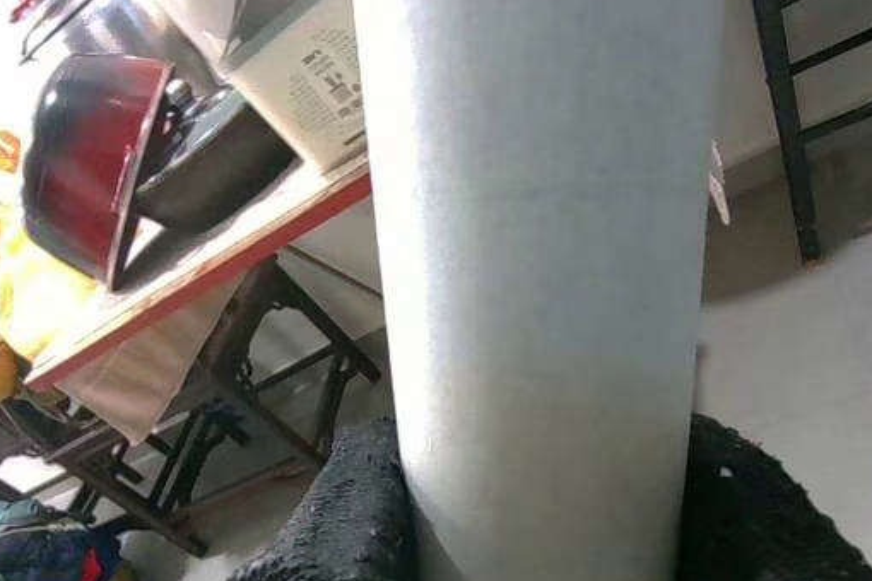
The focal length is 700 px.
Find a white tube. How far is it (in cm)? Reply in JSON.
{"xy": [539, 385], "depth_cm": 6.4}
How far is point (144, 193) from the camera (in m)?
0.777
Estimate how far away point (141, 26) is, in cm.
101.9
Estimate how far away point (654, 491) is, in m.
0.071
